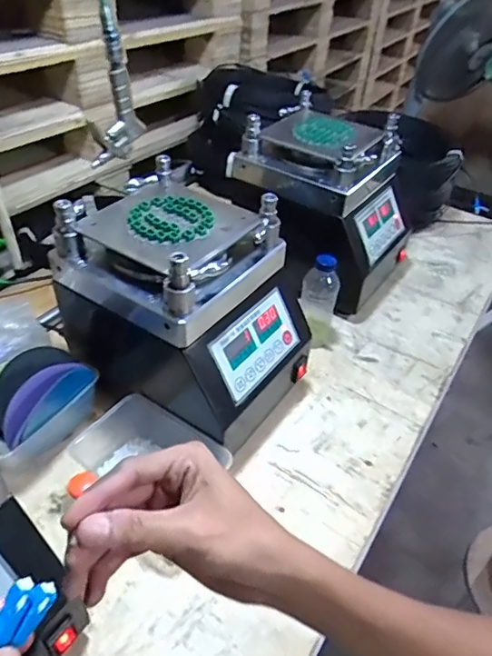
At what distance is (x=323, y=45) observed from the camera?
1.712 metres

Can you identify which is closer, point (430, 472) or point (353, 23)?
point (430, 472)

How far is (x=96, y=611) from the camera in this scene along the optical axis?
543 millimetres

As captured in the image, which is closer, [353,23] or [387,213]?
[387,213]

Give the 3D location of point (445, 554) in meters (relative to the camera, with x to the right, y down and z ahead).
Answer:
(0.571, 0.649, 1.463)

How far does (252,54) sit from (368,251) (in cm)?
86.9

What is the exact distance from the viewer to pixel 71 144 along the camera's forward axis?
3.761ft

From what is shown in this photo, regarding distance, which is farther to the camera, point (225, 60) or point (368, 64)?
point (368, 64)

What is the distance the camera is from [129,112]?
2.210 feet

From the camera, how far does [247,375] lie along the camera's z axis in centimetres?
63.8

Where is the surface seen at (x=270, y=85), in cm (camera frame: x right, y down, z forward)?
(6.4, -64.6, 136.4)

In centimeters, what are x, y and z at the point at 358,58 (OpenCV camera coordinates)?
(44.0, -105.6, 200.5)

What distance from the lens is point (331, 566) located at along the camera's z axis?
33.0cm

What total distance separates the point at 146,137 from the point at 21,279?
521 mm

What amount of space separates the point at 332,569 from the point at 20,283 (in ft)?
2.735

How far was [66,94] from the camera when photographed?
3.455 ft

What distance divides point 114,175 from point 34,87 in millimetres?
235

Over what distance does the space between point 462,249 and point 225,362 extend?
74.3 centimetres

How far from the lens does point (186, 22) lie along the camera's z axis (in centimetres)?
123.6

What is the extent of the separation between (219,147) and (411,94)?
106.2cm

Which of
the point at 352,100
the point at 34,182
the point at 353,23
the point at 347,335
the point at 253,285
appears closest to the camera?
the point at 253,285

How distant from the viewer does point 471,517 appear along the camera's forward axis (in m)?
1.580

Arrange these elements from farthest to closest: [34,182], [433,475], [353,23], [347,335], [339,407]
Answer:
[353,23] → [433,475] → [34,182] → [347,335] → [339,407]
